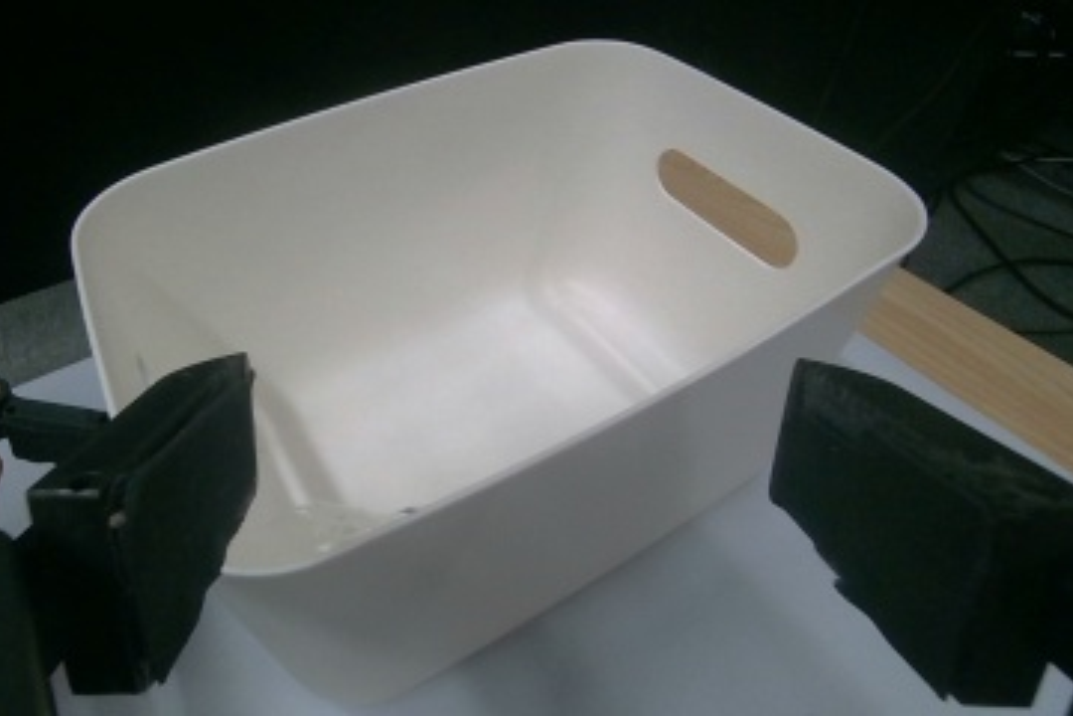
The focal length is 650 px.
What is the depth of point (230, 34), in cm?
100.8
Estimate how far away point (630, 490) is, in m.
0.208
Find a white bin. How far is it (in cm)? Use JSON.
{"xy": [594, 434], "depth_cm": 15.9}
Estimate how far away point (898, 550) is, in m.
0.071
